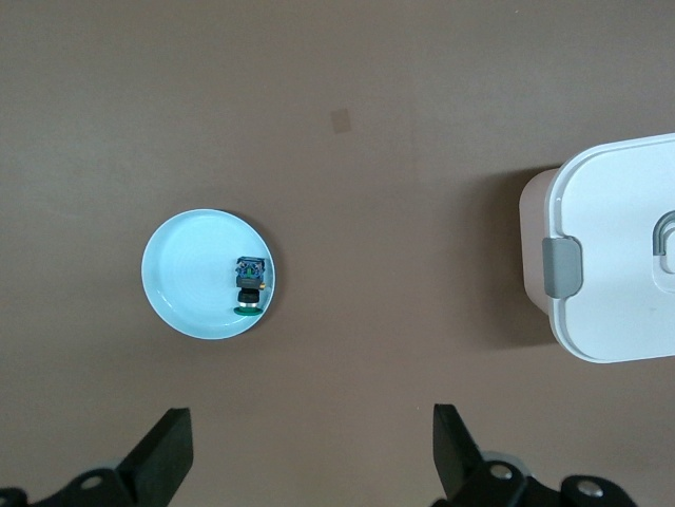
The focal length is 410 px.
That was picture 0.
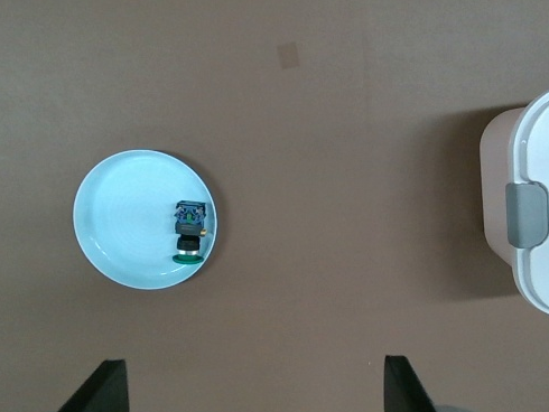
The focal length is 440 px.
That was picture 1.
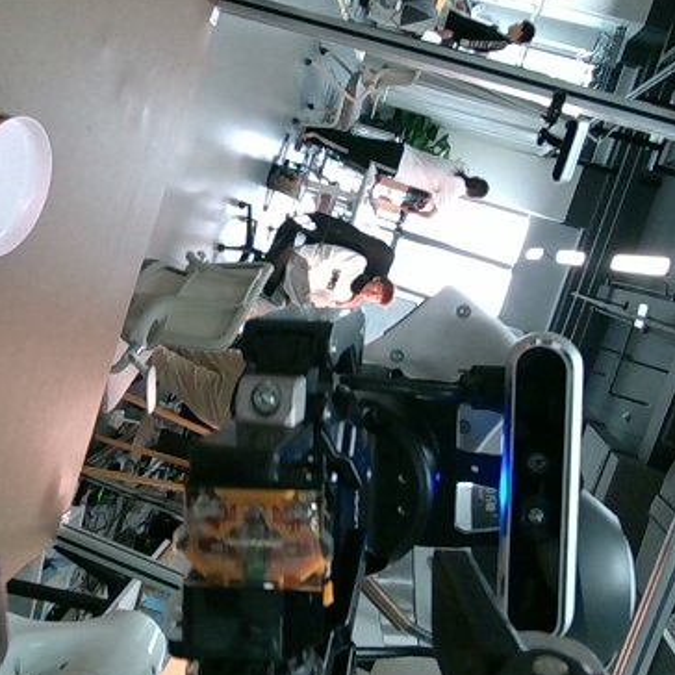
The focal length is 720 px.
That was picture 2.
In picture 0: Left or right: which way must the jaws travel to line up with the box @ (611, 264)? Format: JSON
{"result": "right"}
